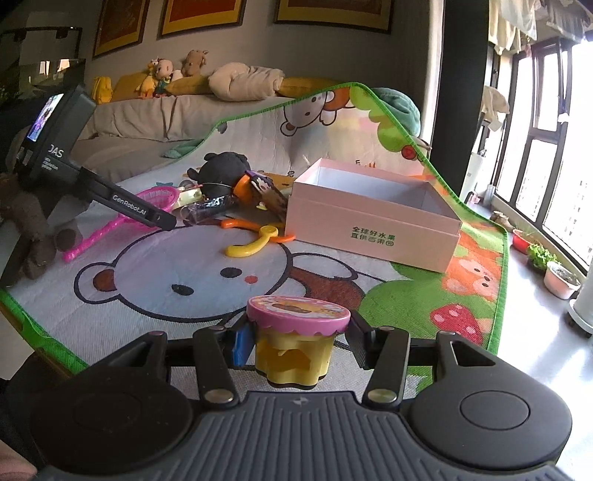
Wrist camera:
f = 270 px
Input: What's the distance from my viewpoint to the cartoon play mat at pixel (185, 281)? [cm]
If it isn't there, say 'missing'.
Output: roughly 23.3 centimeters
Input: So is point (187, 383) further from the camera than 31 centimeters, would you say?
Output: no
Input: Depth estimate for point (167, 436), please. [cm]
Output: roughly 4.0 centimeters
